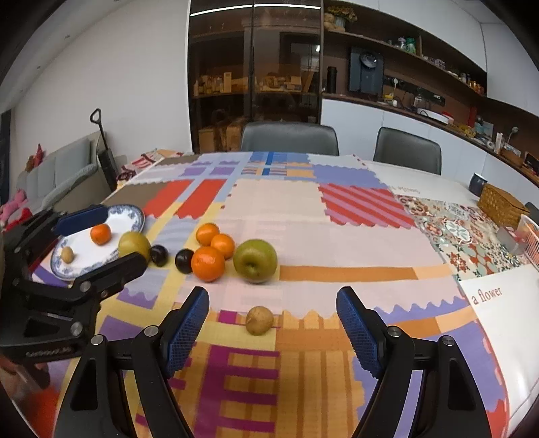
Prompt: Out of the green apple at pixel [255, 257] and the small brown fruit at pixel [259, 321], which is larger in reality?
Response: green apple

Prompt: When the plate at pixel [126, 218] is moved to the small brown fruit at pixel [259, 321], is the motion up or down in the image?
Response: down

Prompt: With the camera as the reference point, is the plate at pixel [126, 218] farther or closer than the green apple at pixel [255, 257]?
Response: farther

